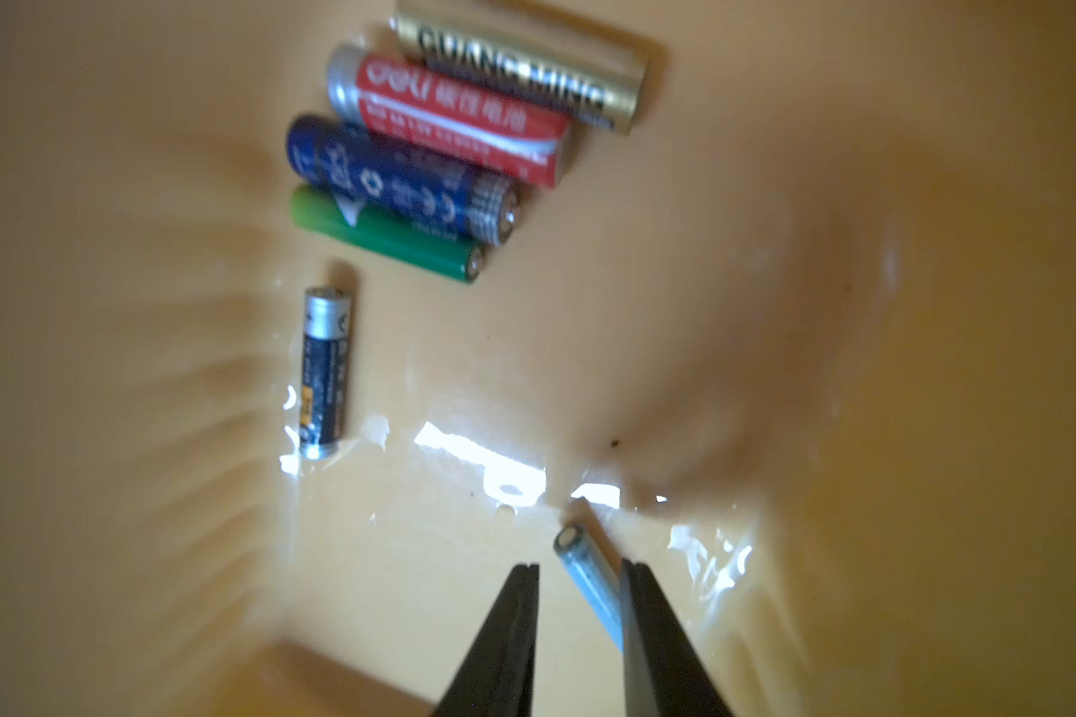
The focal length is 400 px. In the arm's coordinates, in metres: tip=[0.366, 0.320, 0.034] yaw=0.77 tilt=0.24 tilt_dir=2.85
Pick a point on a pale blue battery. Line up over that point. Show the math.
Pale blue battery: pixel (587, 572)
Where the gripper would land: (581, 541)
Offset right in the image: about 0.002 m
Offset up in the image: about -0.008 m
Image right, in the arm's axes = (cos(yaw), sin(yaw)) = (cos(0.77), sin(0.77)) = (0.718, 0.696)
Image up, in the arm's axes = (-sin(yaw), cos(yaw)) = (-0.696, 0.718)
Move = offset right * image right + offset up * image up = 0.002 * (0.718, 0.696) + (-0.008) * (-0.696, 0.718) = (0.007, -0.004) m
Goal = tip + move = (0.366, 0.320) + (0.007, -0.004) = (0.373, 0.316) m
Distance to move = sqrt(0.007^2 + (-0.004)^2) = 0.008 m
Lined up before moving (within 0.02 m)? 0.008 < 0.02, so yes
